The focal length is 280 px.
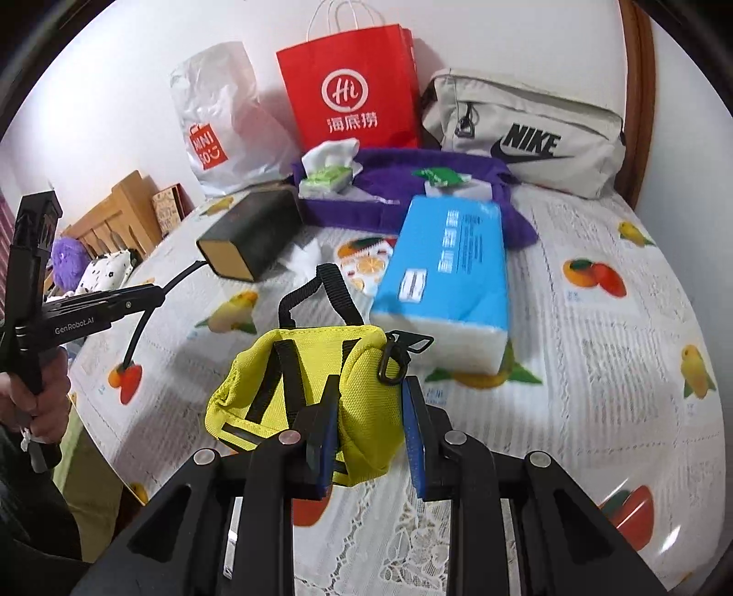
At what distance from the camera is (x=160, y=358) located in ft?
0.803

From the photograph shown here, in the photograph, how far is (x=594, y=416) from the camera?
147 mm

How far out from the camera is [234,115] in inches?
14.54

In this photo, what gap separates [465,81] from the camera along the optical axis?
31.6 centimetres

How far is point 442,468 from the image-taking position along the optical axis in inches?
2.69

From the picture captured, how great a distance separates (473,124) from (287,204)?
12.27 inches

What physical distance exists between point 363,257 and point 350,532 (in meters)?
0.249

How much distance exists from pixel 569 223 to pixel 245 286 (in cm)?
42.0

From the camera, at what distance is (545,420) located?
0.513 feet

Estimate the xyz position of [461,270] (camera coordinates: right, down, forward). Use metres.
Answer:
(0.059, -0.027, 0.180)

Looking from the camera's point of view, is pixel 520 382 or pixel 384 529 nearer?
pixel 384 529

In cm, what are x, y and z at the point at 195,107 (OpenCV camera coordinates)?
(-33.1, -38.1, 34.3)

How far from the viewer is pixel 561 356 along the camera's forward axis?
0.607 feet

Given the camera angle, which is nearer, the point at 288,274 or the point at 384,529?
the point at 384,529

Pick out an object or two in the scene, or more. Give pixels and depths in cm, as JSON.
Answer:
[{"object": "yellow pouch", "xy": [311, 390], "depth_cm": 13.3}, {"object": "curve", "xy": [146, 316], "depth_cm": 19.0}]

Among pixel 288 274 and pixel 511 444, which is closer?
pixel 511 444

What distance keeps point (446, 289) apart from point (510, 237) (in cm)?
15.3

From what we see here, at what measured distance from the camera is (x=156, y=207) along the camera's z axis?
0.745 metres
